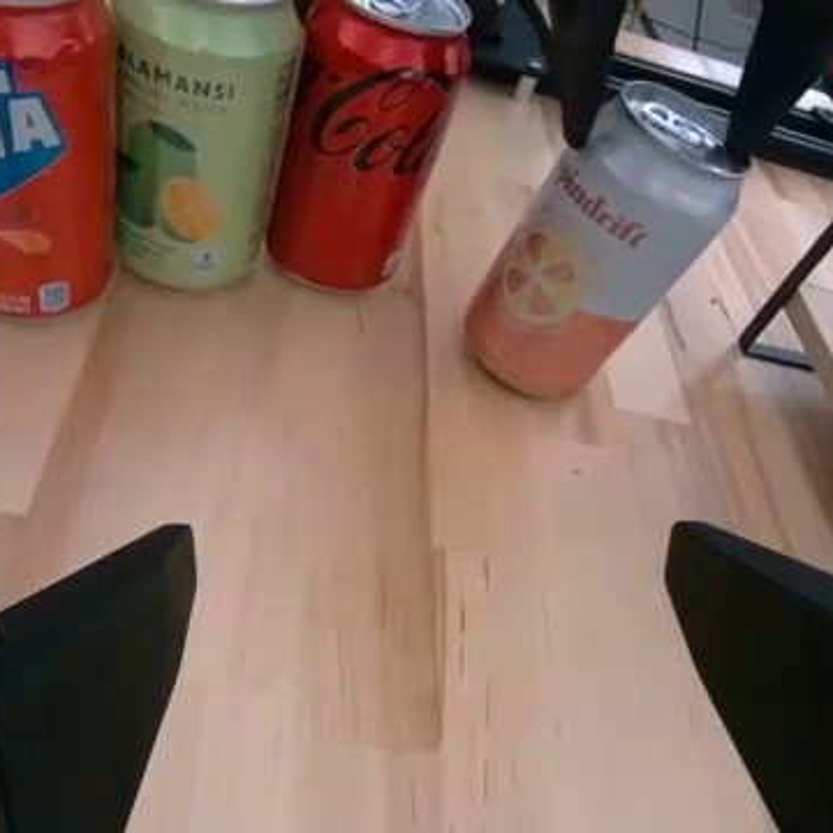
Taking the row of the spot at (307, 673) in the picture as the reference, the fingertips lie above it.
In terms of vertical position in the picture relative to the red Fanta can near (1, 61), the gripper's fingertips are further down.
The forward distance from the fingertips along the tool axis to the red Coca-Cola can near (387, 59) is 0.20 m.
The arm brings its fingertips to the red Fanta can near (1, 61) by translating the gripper 0.12 m left, 0.08 m up and 0.14 m forward.
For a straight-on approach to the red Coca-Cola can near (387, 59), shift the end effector 0.00 m left and 0.08 m up.
